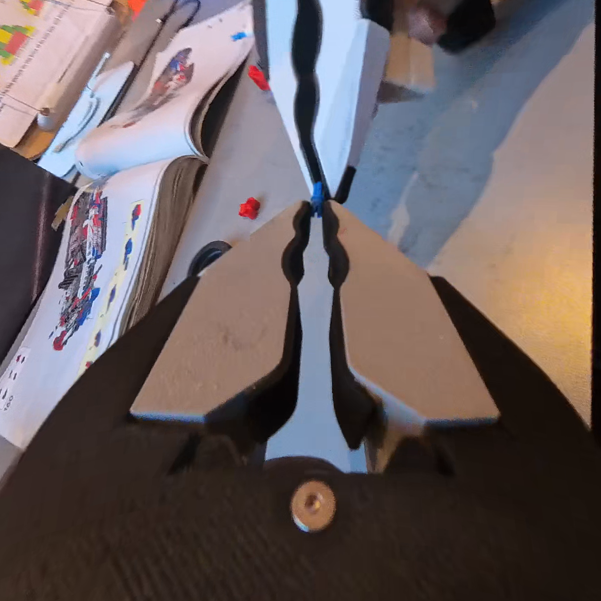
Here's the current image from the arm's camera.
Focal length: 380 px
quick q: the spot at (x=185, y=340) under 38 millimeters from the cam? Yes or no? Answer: no
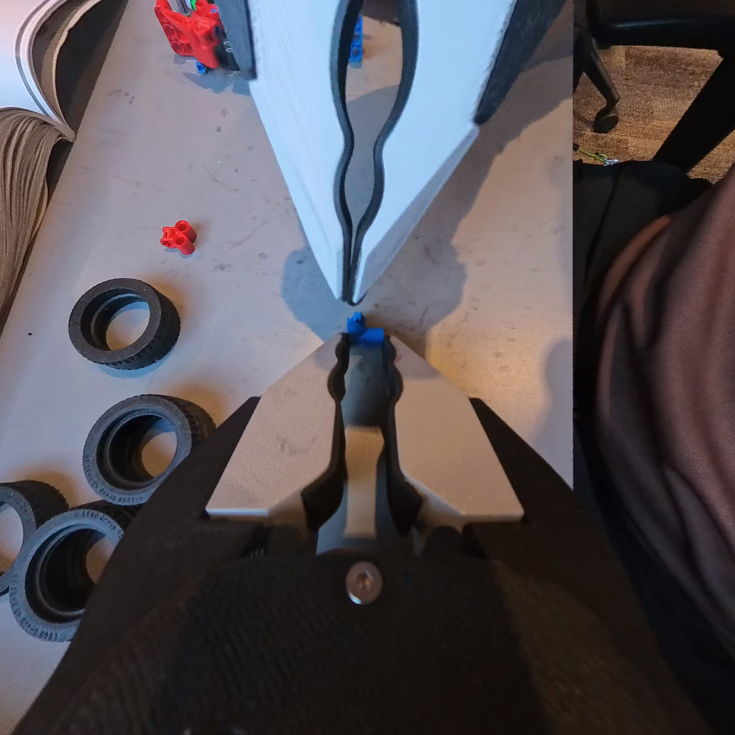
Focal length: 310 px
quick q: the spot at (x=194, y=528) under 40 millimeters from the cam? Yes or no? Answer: no
